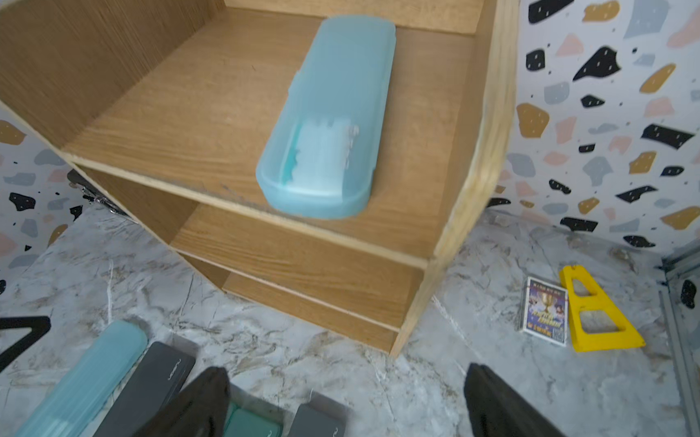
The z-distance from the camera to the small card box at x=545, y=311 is 43.3 cm.
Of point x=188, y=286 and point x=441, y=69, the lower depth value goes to point x=441, y=69.
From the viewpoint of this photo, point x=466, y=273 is 49.2 cm away.
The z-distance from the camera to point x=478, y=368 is 9.2 cm.
